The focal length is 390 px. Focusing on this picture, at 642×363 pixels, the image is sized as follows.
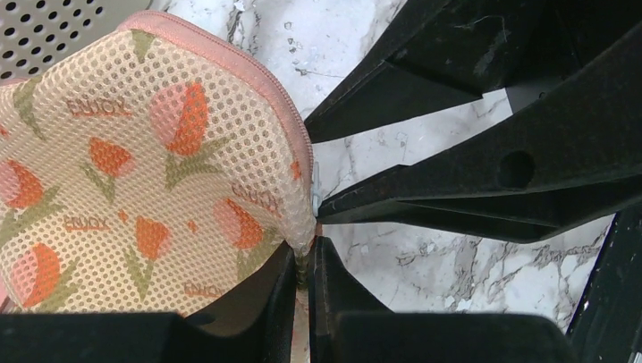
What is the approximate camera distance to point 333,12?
0.286 m

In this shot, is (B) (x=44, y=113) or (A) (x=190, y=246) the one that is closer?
(B) (x=44, y=113)

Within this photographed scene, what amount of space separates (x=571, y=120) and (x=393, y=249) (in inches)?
7.94

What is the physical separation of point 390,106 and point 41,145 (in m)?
0.137

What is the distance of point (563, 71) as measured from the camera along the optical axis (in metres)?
0.107

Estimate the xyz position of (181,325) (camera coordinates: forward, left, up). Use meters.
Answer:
(0.033, 0.012, -0.012)

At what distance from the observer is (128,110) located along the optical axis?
0.136 m

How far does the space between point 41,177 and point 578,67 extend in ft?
0.660

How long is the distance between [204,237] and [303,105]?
138 millimetres

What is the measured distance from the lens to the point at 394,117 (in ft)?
0.486

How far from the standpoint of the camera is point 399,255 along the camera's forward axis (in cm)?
26.2

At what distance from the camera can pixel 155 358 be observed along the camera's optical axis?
30 millimetres

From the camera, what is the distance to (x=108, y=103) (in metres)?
0.136

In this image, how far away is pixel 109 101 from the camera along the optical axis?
136 mm

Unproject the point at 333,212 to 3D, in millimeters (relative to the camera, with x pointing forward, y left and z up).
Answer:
(134, -4, -11)

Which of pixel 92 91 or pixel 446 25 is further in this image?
pixel 92 91

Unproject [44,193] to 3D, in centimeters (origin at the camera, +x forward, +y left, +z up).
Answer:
(17.2, 12.4, -0.5)

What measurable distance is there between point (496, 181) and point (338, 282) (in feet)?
0.143

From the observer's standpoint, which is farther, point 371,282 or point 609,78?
point 371,282

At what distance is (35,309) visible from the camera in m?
0.175

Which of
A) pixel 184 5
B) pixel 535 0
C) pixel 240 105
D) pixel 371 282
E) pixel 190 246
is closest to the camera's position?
pixel 535 0

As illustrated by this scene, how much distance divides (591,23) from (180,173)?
137 mm

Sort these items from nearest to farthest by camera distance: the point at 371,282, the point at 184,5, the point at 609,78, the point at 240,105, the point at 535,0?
the point at 609,78
the point at 535,0
the point at 240,105
the point at 371,282
the point at 184,5
